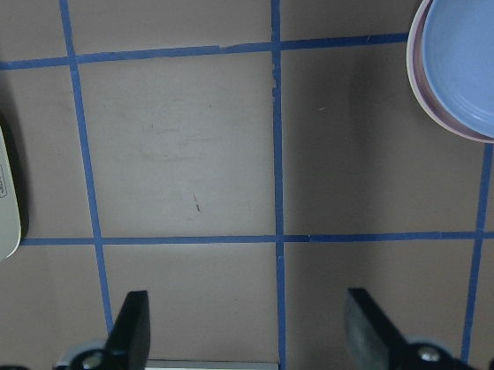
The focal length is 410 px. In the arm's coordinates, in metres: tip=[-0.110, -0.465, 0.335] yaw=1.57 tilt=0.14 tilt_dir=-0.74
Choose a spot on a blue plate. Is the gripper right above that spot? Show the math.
Blue plate: pixel (457, 47)
Going straight down, the gripper lands at: (252, 145)
Offset right in the image ≈ 0.218 m
Offset up in the image ≈ 0.107 m
Image right, in the arm's axes = (cos(yaw), sin(yaw)) = (cos(1.57), sin(1.57)) = (0.001, 1.000)
Image up, in the arm's axes = (-sin(yaw), cos(yaw)) = (-1.000, 0.001)
Move = offset right × image right + offset up × image up = 0.218 × (0.001, 1.000) + 0.107 × (-1.000, 0.001) = (-0.107, 0.218) m
Goal = tip + move = (-0.110, -0.465) + (-0.107, 0.218) = (-0.217, -0.247) m
Length of the move = √((-0.107)² + 0.218²) = 0.243 m
Lined up (within 0.02 m)? 0.243 ≥ 0.02, so no
